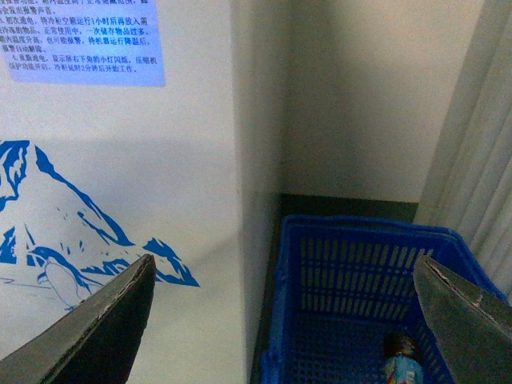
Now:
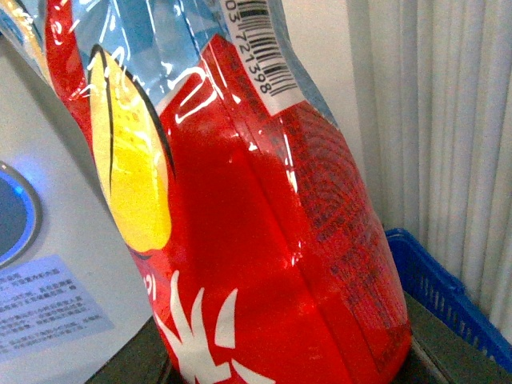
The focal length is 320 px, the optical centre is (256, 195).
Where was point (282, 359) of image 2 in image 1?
out of view
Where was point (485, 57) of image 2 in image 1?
out of view
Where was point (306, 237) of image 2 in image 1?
out of view
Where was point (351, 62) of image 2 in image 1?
out of view
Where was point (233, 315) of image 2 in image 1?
out of view
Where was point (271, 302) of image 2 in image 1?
out of view
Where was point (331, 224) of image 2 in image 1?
moved
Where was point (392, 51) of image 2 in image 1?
out of view
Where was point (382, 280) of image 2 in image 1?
on the gripper
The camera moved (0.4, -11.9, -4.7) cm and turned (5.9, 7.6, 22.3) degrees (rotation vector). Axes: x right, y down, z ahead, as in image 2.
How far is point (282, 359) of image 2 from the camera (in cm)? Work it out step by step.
In image 1: out of view, so can't triangulate
Estimated depth ≈ 6.0 cm
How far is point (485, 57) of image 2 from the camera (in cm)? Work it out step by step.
In image 1: out of view, so can't triangulate
Estimated depth ≈ 32.1 cm
